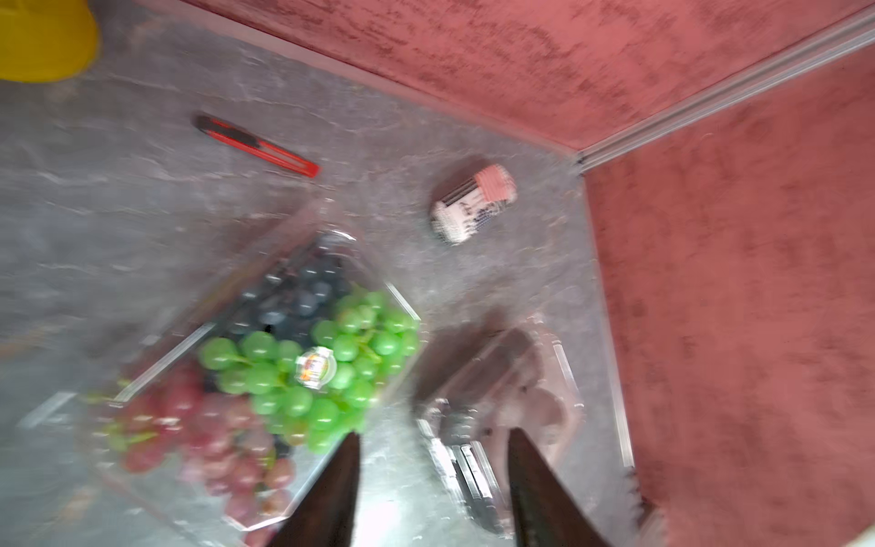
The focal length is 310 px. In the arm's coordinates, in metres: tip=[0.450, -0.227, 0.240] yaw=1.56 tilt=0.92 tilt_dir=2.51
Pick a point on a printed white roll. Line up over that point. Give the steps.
Printed white roll: pixel (473, 203)
Where the gripper would land: (305, 393)
Gap right in the picture ≈ 0.199 m
Gap up in the picture ≈ 0.197 m
Picture right, in the arm's axes = (cos(yaw), sin(yaw)) = (cos(1.56), sin(1.56)) = (0.011, 1.000)
Picture up, in the arm's axes = (-sin(yaw), cos(yaw)) = (-1.000, 0.011)
Move = gap right × picture right + gap up × picture up = 0.199 × (0.011, 1.000) + 0.197 × (-1.000, 0.011) = (-0.195, 0.201) m
Target = tip + move = (0.450, -0.227) + (-0.195, 0.201) = (0.255, -0.026) m
Distance to move = √((-0.195)² + 0.201²) = 0.280 m
Lined up before the move (within 0.02 m)? 0.280 ≥ 0.02, so no
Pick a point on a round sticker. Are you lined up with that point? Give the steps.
Round sticker: pixel (316, 366)
Where the gripper would land: (305, 393)
Gap right in the picture ≈ 0.002 m
Gap up in the picture ≈ 0.016 m
Picture right, in the arm's axes = (cos(yaw), sin(yaw)) = (cos(1.56), sin(1.56)) = (0.011, 1.000)
Picture up, in the arm's axes = (-sin(yaw), cos(yaw)) = (-1.000, 0.011)
Move = gap right × picture right + gap up × picture up = 0.002 × (0.011, 1.000) + 0.016 × (-1.000, 0.011) = (-0.016, 0.002) m
Target = tip + move = (0.450, -0.227) + (-0.016, 0.002) = (0.434, -0.225) m
Distance to move = √((-0.016)² + 0.002²) = 0.016 m
Lined up (within 0.02 m)? 0.016 < 0.02, so yes
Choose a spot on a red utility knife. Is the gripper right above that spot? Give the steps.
Red utility knife: pixel (256, 146)
Where the gripper would land: (305, 393)
Gap right in the picture ≈ -0.043 m
Gap up in the picture ≈ 0.195 m
Picture right, in the arm's axes = (cos(yaw), sin(yaw)) = (cos(1.56), sin(1.56)) = (0.011, 1.000)
Picture up, in the arm's axes = (-sin(yaw), cos(yaw)) = (-1.000, 0.011)
Move = gap right × picture right + gap up × picture up = -0.043 × (0.011, 1.000) + 0.195 × (-1.000, 0.011) = (-0.195, -0.041) m
Target = tip + move = (0.450, -0.227) + (-0.195, -0.041) = (0.255, -0.268) m
Distance to move = √((-0.195)² + (-0.041)²) = 0.199 m
Lined up (within 0.02 m)? 0.199 ≥ 0.02, so no
